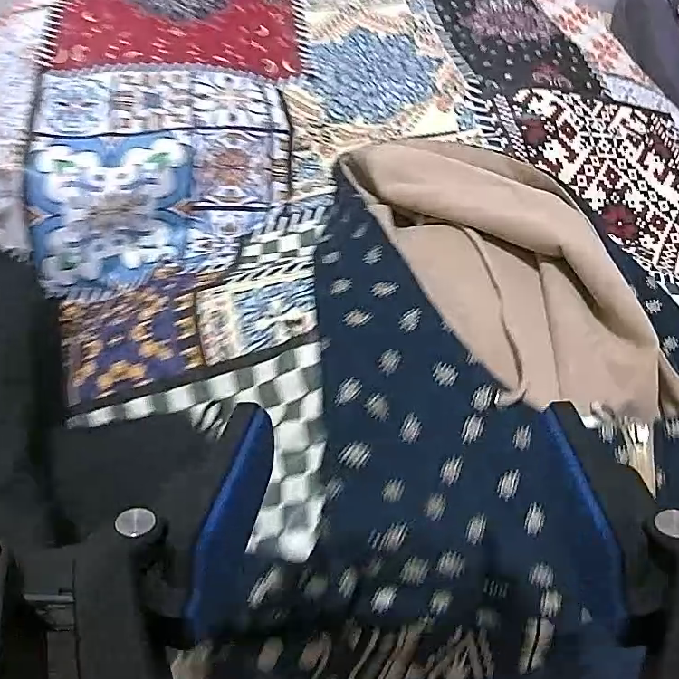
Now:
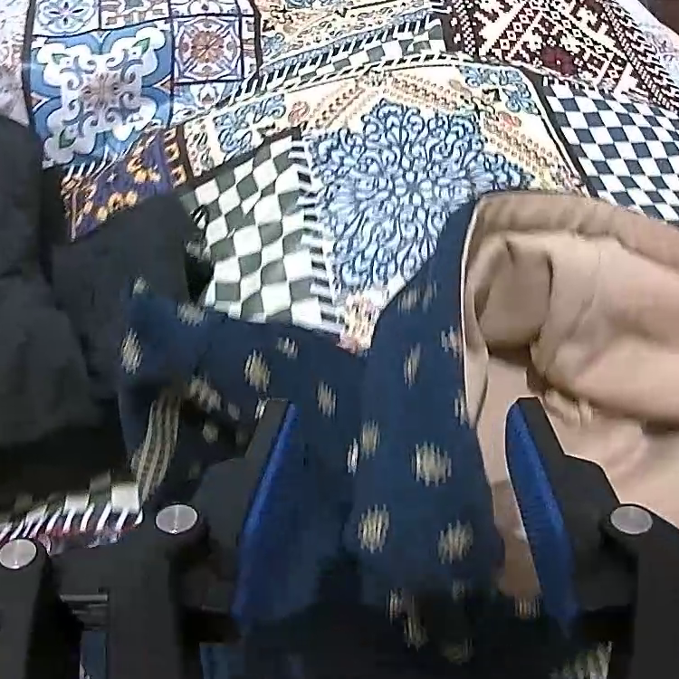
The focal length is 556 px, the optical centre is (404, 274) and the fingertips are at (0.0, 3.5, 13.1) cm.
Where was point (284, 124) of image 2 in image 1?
[315, 321]
